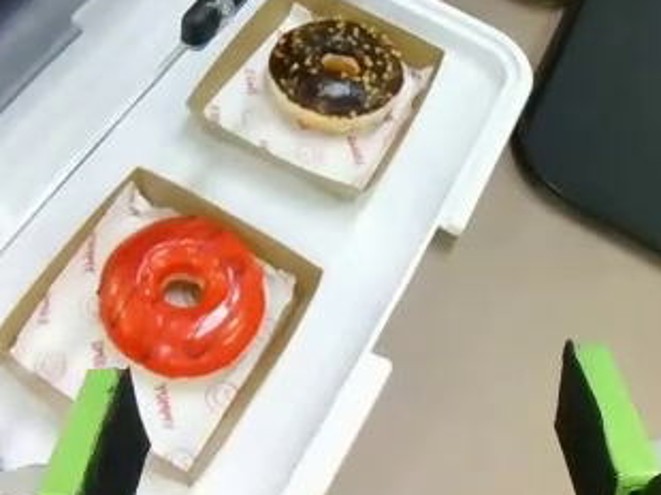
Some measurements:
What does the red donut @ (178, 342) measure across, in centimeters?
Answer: 8.7
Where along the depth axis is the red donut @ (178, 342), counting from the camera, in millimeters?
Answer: 385
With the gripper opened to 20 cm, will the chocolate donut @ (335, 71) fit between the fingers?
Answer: yes
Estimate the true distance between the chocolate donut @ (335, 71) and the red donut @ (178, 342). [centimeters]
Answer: 21.8
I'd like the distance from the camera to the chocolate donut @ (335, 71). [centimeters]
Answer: 51.7
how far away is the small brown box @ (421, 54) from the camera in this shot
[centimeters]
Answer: 55.3
